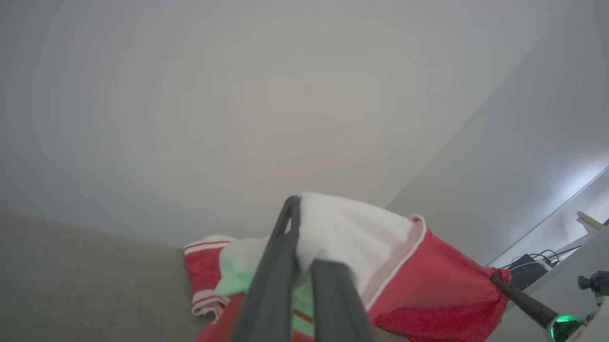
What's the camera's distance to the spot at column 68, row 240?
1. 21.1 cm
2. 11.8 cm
1
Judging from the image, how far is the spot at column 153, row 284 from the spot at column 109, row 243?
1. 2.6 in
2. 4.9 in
1
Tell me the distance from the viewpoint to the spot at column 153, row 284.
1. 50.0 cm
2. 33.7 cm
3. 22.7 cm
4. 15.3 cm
3
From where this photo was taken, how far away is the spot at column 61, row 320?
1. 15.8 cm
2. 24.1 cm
1
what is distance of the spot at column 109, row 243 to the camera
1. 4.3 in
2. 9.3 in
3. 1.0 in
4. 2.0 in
2
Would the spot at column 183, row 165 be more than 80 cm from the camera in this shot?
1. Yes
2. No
2
